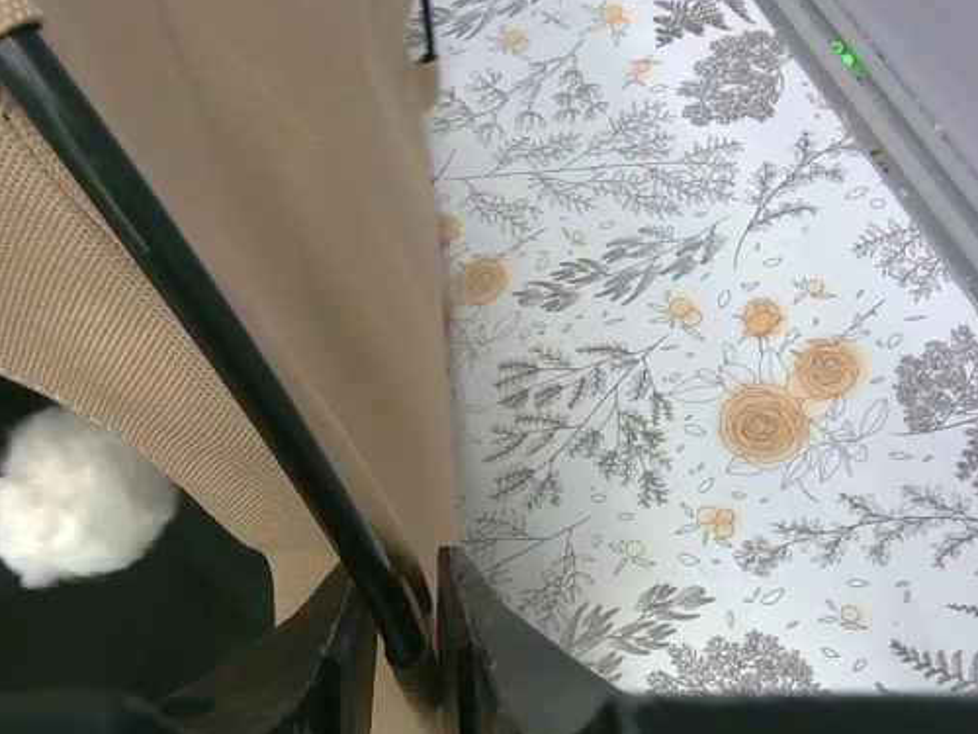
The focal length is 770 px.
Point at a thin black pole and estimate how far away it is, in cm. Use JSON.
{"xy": [22, 61], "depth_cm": 8.2}
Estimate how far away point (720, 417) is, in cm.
36.5
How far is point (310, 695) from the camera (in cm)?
7.9
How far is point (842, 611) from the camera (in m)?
0.331
